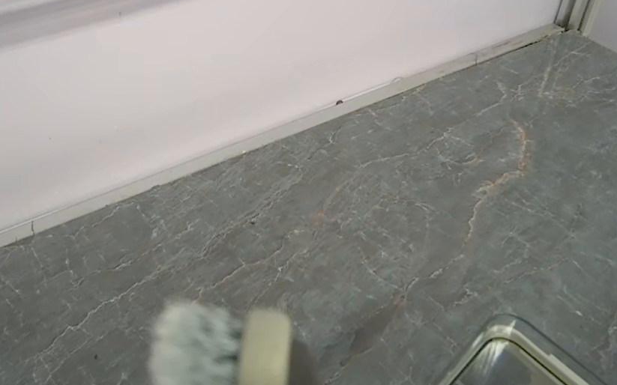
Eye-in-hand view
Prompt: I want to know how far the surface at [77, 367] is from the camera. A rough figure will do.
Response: 383mm

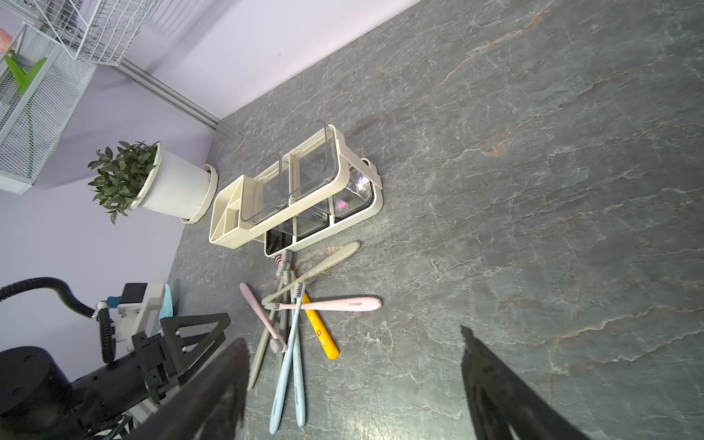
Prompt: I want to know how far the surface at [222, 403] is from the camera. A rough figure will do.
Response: 82mm

